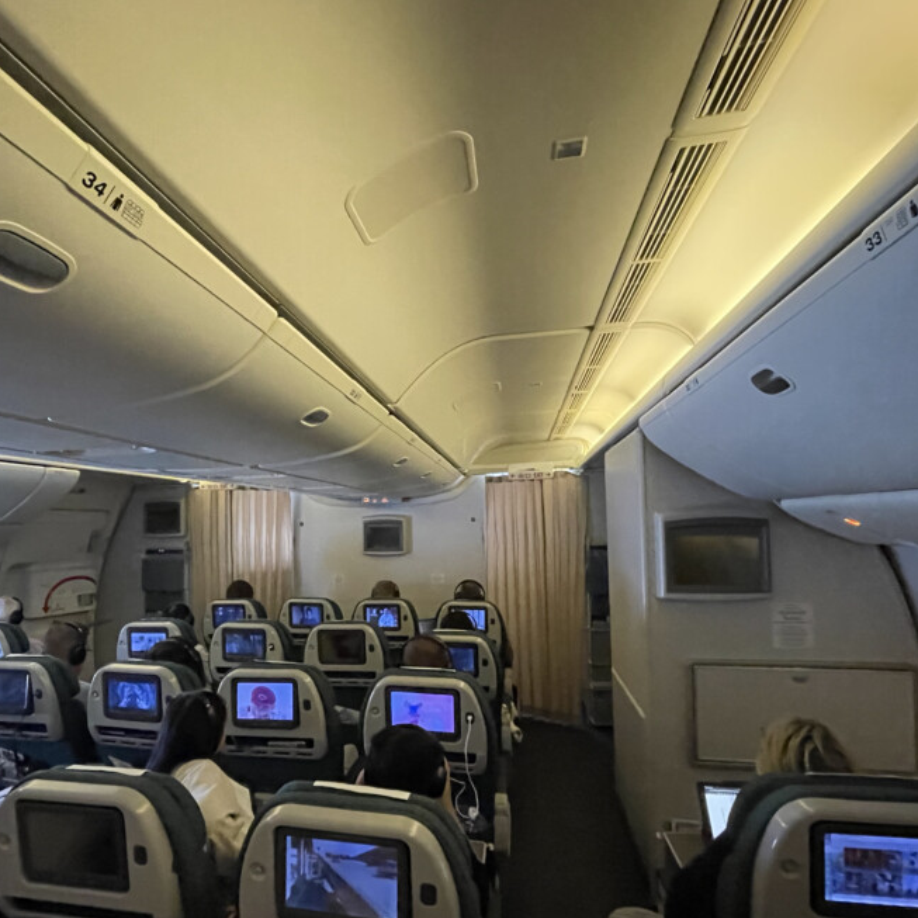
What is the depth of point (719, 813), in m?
2.65
